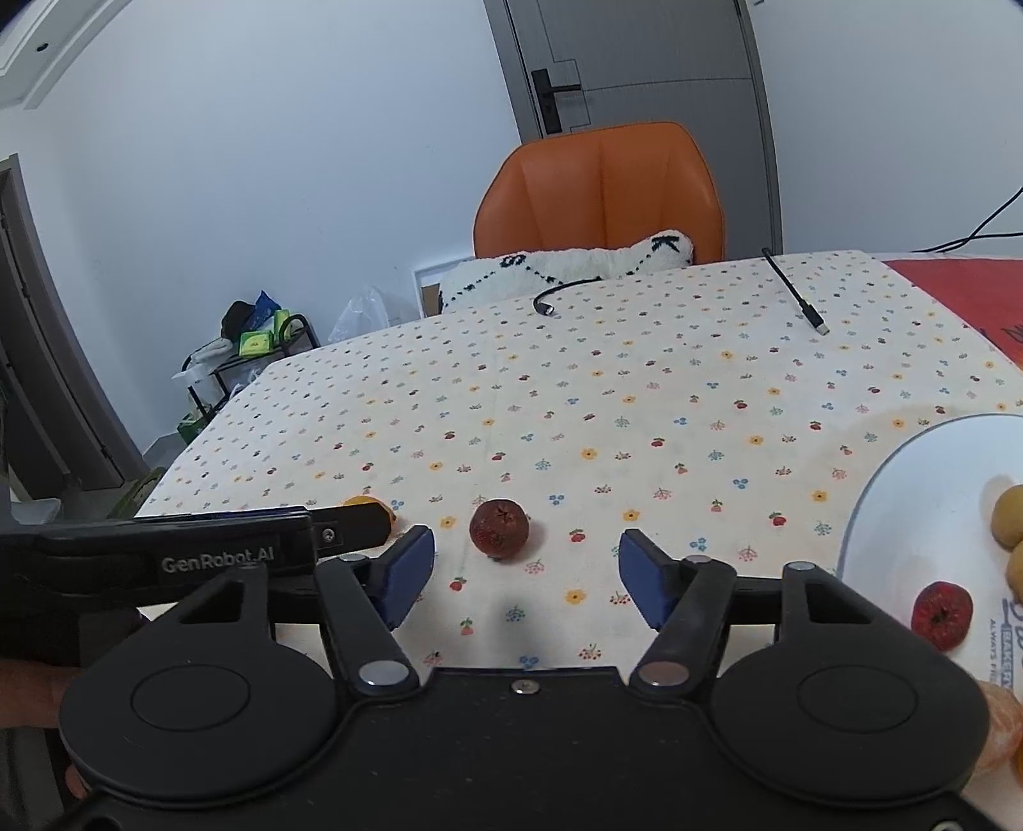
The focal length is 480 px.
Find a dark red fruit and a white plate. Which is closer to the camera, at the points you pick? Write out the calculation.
Dark red fruit: at (499, 526), depth ≈ 19.7 cm
White plate: at (918, 529), depth ≈ 13.1 cm
Compare the depths: 13.1 < 19.7
Closer: white plate
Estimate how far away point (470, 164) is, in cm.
144.8
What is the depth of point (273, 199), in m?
1.487
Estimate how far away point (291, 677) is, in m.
0.051
